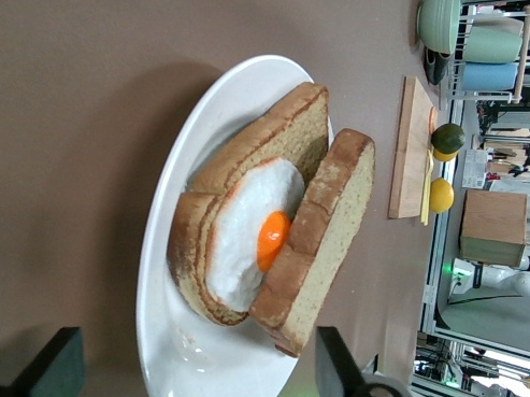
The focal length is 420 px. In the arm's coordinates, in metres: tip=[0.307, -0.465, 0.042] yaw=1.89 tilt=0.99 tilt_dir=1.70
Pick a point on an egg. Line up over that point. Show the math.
Egg: at (257, 231)
Where the gripper would land: (157, 320)
Offset right in the image ≈ 0.071 m
Offset up in the image ≈ 0.019 m
Image right, in the arm's axes = (cos(yaw), sin(yaw)) = (cos(1.89), sin(1.89)) = (-0.314, 0.949)
Image up, in the arm's axes = (-sin(yaw), cos(yaw)) = (-0.949, -0.314)
Move = offset right · image right + offset up · image up = 0.071 · (-0.314, 0.949) + 0.019 · (-0.949, -0.314) = (-0.040, 0.061) m
Goal = tip + move = (0.307, -0.465) + (-0.040, 0.061) = (0.267, -0.404) m
Distance to move = √((-0.040)² + 0.061²) = 0.073 m
Already lined up (within 0.02 m)? 0.073 ≥ 0.02, so no
